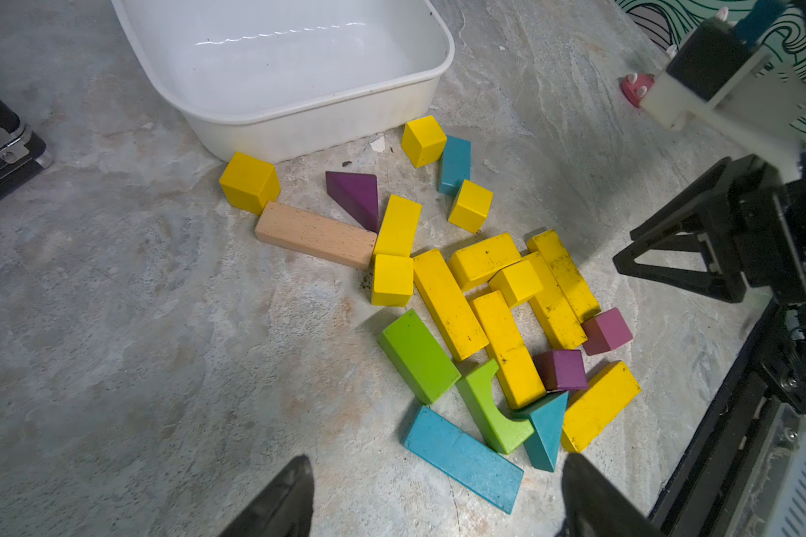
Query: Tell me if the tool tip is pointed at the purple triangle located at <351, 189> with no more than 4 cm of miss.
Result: nope
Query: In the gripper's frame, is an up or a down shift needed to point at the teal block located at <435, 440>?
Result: It's down.
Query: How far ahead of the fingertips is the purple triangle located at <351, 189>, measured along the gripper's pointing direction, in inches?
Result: 8 in ahead.
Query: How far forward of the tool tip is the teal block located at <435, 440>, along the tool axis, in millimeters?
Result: 92 mm more.
